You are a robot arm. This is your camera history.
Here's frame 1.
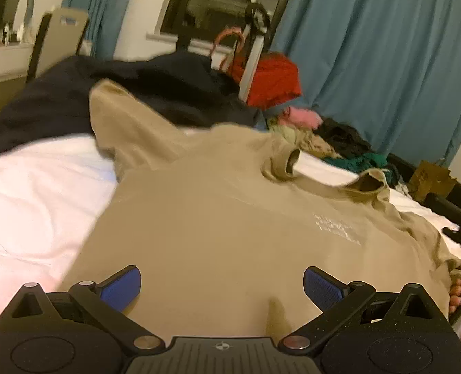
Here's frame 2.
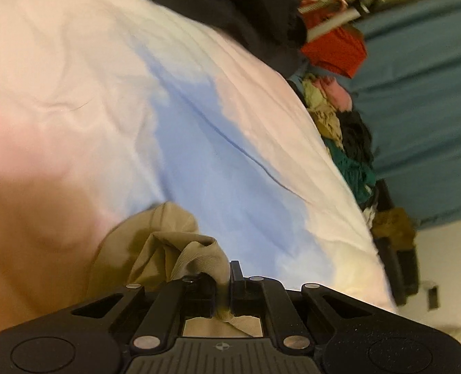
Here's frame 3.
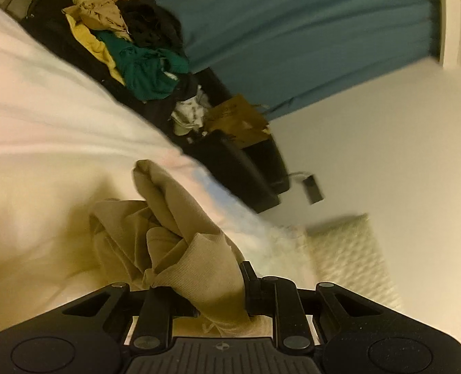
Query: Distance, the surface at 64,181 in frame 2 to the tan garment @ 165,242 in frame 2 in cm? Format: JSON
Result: {"estimate_cm": 8.1}
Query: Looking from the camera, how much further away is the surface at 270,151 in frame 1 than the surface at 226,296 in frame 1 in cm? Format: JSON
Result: {"estimate_cm": 23.0}
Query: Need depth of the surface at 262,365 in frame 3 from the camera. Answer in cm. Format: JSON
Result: {"estimate_cm": 4.9}
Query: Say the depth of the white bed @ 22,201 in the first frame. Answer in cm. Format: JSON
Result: {"estimate_cm": 18.4}
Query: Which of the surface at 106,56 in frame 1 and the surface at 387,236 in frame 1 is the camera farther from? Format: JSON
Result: {"estimate": "surface at 106,56 in frame 1"}
